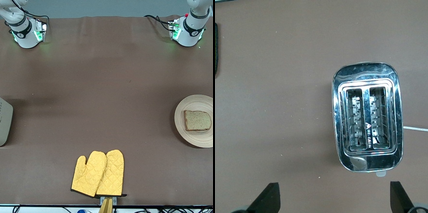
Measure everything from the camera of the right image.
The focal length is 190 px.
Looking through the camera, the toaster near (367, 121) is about 41.7 cm away.
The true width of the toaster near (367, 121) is 15.2 cm.
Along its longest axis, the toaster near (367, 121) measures 24.1 cm.
